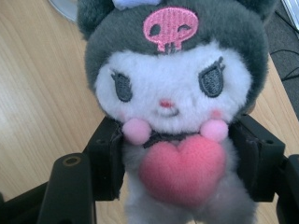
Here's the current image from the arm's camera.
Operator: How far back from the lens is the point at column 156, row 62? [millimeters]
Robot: 72 mm from the camera.
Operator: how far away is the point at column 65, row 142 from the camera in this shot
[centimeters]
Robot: Looks like 32.6 cm.
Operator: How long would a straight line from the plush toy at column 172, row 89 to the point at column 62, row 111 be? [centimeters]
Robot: 29.1 cm or so.
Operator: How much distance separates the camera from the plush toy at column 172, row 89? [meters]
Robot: Approximately 0.073 m.
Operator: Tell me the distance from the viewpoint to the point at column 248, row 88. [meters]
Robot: It's about 0.073 m away.
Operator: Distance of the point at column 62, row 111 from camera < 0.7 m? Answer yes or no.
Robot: yes
